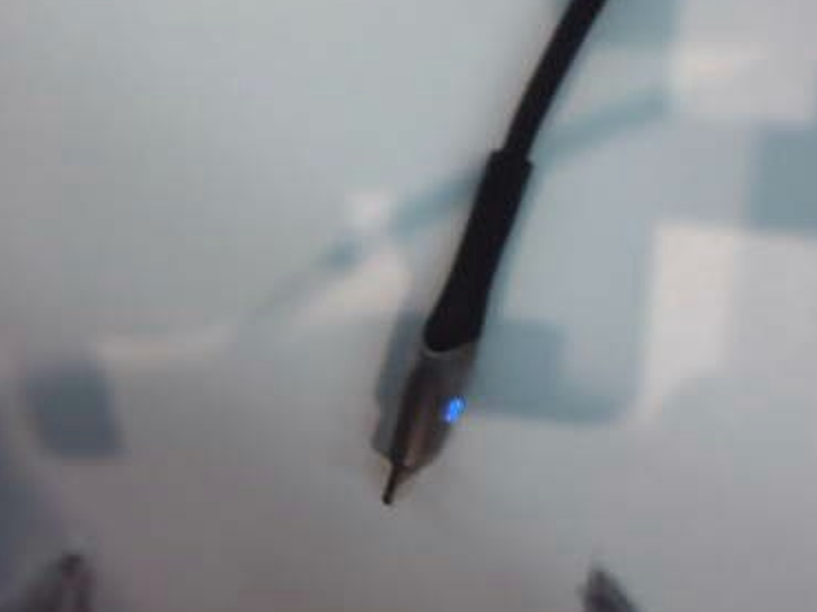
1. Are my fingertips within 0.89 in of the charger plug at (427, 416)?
nope
